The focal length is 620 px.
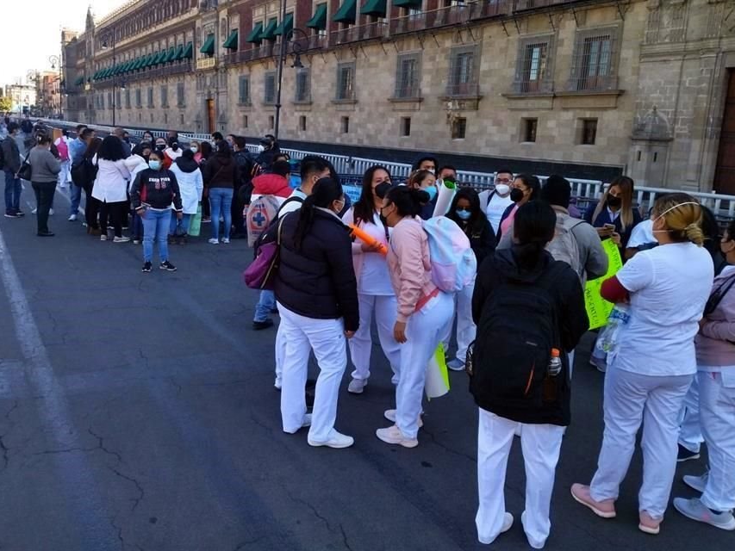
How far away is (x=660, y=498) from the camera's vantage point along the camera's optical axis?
3356 mm

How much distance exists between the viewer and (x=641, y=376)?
3204mm

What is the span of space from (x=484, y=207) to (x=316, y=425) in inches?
150

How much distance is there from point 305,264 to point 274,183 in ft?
7.84

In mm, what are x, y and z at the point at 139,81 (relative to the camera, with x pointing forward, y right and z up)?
(69781, -25724, 21885)

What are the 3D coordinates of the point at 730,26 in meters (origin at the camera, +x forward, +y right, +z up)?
(17.54, 10.09, 6.94)

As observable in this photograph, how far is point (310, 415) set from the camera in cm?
449

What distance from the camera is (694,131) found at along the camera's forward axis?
1875 centimetres

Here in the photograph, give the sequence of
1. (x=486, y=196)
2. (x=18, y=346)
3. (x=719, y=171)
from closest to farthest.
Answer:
(x=18, y=346) → (x=486, y=196) → (x=719, y=171)

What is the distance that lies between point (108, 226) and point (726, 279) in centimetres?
1095

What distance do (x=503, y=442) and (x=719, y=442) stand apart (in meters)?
1.30

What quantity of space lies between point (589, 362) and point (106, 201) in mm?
8357

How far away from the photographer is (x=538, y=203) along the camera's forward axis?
113 inches

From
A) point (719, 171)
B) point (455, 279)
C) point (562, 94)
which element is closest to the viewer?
point (455, 279)

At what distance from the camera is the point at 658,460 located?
3307mm

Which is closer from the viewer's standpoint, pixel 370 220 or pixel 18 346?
pixel 370 220

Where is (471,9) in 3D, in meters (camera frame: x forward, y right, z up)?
(25.65, 4.27, 10.93)

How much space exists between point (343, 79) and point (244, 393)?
3238 centimetres

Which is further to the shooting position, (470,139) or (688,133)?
(470,139)

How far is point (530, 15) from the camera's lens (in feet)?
76.9

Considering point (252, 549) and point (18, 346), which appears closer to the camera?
point (252, 549)

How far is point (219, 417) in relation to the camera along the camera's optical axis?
4535mm

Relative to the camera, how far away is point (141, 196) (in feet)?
28.5
